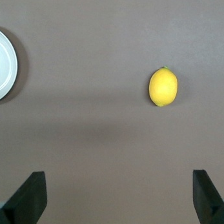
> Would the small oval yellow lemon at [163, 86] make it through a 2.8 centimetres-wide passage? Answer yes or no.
no
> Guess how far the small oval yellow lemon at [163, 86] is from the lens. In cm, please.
55.1
